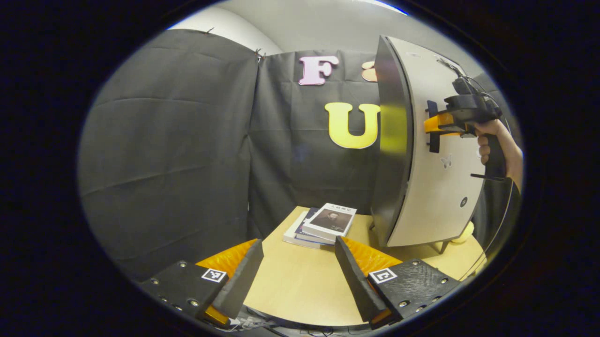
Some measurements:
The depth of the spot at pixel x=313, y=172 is 91.0 centimeters.
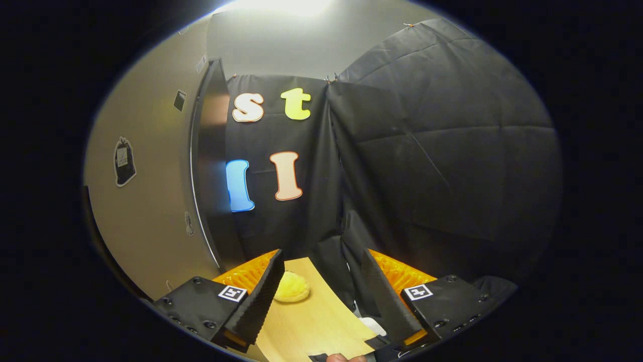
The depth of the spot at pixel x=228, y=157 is 71.4 centimeters.
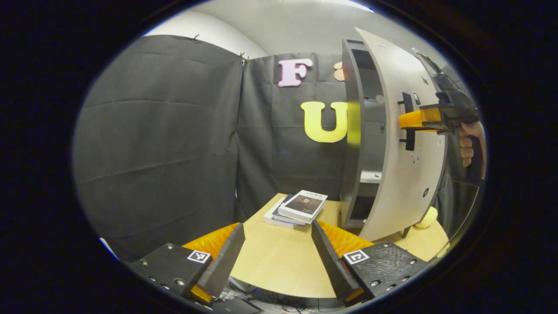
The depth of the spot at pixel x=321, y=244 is 10.1 centimeters.
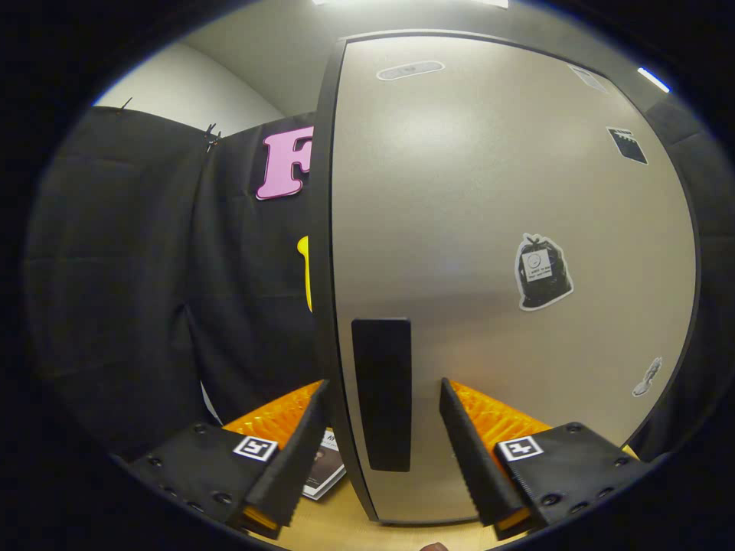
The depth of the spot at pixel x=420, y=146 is 12.2 centimeters.
